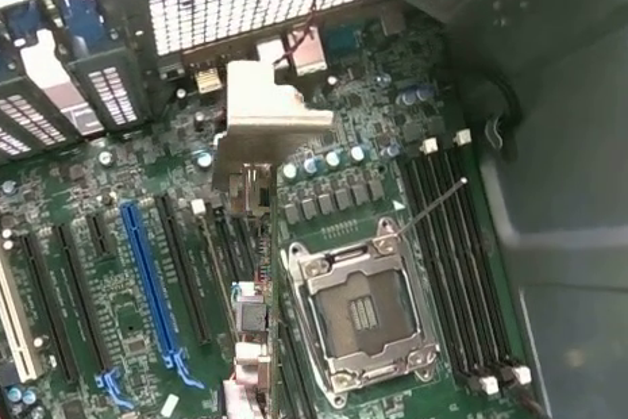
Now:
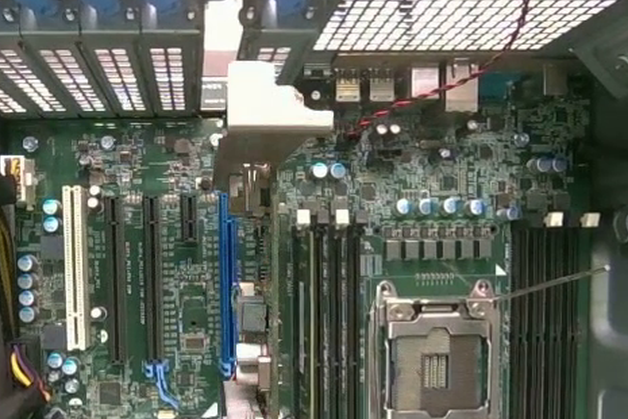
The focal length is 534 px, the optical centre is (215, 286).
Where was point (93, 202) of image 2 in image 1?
[9, 244]
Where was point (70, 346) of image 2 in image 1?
[23, 378]
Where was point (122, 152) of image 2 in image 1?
[24, 192]
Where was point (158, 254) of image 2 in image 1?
[80, 275]
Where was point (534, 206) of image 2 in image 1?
[412, 137]
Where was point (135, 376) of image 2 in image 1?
[92, 389]
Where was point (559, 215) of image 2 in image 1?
[433, 141]
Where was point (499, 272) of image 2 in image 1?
[397, 206]
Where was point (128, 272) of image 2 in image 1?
[60, 297]
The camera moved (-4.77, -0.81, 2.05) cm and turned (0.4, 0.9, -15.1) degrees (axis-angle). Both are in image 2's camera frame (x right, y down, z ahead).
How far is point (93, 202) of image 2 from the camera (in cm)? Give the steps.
In image 1: (9, 244)
Lens distortion: small
Without the rotation = (9, 244) rotated by (-0.4, -0.9, 15.1) degrees = (17, 194)
Parallax in x = 17 - 93 = -76 px
Pixels from centre = 17 - 215 = -198 px
Depth = (focal length * move right - pixels from centre * move ahead) / parallax = (534 * (-4.77) - (-198) * 2.05) / (-76) = (-2547.18 - (-405.9)) / (-76) = -2141.28 / (-76) = 28.2 cm
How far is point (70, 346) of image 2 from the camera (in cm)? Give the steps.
In image 1: (23, 378)
Lens distortion: small
Without the rotation = (23, 378) rotated by (-0.4, -0.9, 15.1) degrees = (-5, 328)
Parallax in x = -5 - 70 = -75 px
Pixels from centre = -5 - 215 = -220 px
Depth = (focal length * move right - pixels from centre * move ahead) / parallax = (534 * (-4.77) - (-220) * 2.05) / (-75) = (-2547.18 - (-451)) / (-75) = -2096.18 / (-75) = 27.9 cm
